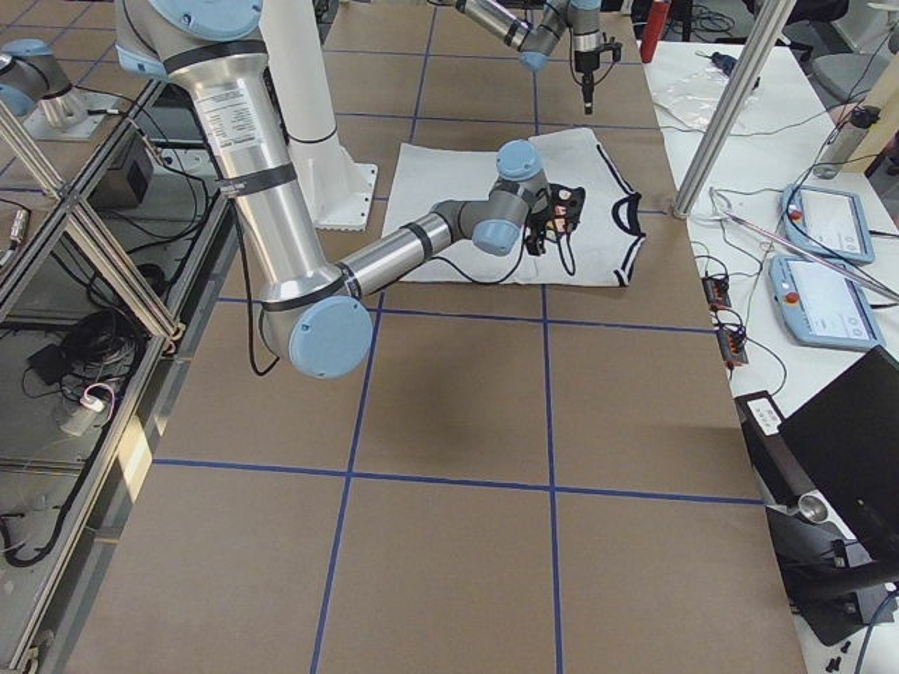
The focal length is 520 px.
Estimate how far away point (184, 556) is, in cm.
93.6
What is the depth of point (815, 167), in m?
1.696
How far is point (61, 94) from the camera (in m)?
1.652
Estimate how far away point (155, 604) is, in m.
0.892
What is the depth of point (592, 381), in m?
1.147
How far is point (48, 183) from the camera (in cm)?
148.5
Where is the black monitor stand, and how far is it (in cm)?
(833, 583), 90.7 cm
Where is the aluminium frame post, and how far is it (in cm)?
(763, 28), 102.8 cm
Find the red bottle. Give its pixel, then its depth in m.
(655, 23), 1.998 m
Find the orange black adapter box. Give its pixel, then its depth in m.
(715, 288), 1.384 m
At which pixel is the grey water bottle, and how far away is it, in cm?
(850, 127), 161.9 cm
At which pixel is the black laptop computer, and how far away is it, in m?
(842, 443), 0.882 m
